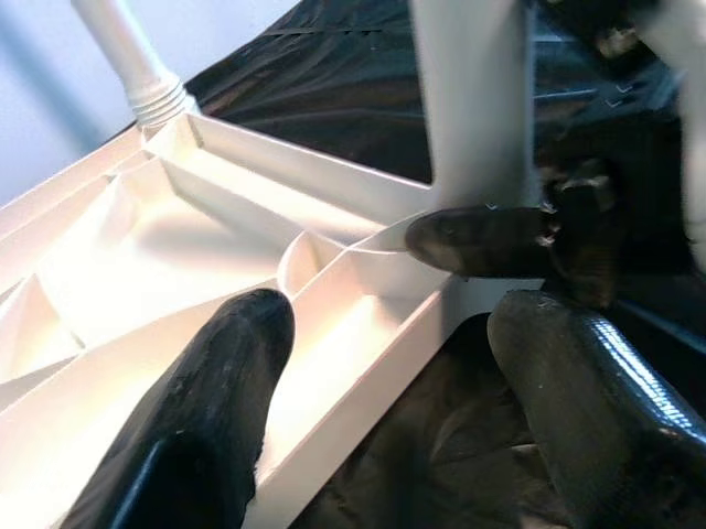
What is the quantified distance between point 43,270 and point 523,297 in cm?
26.6

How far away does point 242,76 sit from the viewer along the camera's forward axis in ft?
1.69

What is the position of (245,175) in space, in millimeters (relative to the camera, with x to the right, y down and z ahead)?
(-77, -61, 309)

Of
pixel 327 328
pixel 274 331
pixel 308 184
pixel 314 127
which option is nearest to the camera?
pixel 274 331

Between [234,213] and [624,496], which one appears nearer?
[624,496]

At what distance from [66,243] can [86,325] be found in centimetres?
7.6

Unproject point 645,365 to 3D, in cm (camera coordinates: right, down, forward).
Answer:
(4.3, 1.5, 6.7)

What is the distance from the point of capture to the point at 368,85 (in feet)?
1.27

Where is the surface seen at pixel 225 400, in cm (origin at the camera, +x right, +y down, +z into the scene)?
(-1.8, 1.9, 6.3)

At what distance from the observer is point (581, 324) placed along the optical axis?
74 mm

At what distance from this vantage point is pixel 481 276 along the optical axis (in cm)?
14.4

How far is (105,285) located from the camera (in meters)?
0.26

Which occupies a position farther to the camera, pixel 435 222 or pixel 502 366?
pixel 435 222

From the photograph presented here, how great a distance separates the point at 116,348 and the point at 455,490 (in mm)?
136

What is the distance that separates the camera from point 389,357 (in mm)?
148

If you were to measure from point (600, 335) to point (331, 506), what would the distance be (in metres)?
0.11

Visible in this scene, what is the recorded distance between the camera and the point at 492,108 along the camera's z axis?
0.465 feet

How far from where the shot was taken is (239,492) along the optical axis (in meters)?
0.07

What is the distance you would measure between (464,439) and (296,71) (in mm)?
427

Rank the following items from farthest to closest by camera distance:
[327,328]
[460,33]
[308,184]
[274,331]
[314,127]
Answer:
1. [314,127]
2. [308,184]
3. [327,328]
4. [460,33]
5. [274,331]

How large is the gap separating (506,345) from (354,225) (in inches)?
5.69

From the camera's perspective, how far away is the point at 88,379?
0.17 metres

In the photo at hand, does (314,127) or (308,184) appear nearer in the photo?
(308,184)
